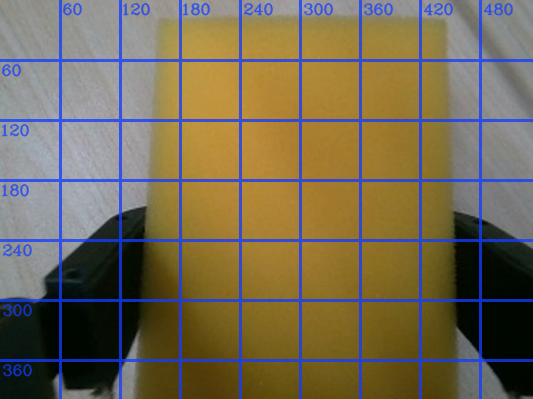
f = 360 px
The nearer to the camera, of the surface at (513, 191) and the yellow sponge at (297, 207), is the yellow sponge at (297, 207).
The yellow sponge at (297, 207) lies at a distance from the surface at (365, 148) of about 1.9 cm.
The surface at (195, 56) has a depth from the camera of 7.8 cm.
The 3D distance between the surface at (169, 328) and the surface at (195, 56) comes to 6.0 cm.
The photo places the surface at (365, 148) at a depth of 7.9 cm.
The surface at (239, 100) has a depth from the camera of 7.8 cm.
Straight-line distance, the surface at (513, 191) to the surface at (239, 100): 9.3 cm.
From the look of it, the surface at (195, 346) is 7.7 cm from the camera.
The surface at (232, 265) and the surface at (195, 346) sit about 1.9 cm from each other.
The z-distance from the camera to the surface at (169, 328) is 7.7 cm.
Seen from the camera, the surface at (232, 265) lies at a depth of 7.7 cm.
